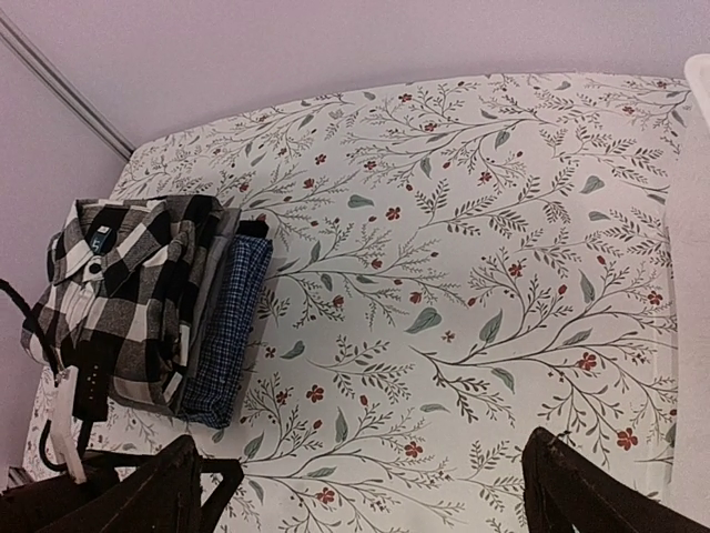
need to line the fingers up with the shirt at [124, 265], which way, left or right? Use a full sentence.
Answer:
Relative to my fingers, the shirt at [124, 265] is on my left.
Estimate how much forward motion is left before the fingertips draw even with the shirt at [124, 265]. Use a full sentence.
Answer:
In the gripper's forward direction, the gap from the tips to the shirt at [124, 265] measures 8.4 in.
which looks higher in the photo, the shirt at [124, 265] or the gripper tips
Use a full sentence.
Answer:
The shirt at [124, 265] is higher in the photo.
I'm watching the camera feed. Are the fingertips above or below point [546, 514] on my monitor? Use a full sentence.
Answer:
In the picture, the fingertips are above point [546, 514].
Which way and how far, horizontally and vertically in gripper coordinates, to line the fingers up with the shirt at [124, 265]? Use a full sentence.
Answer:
To line the gripper up with the shirt at [124, 265] in its own frame, it should move 8.4 in left and 1.7 in down.
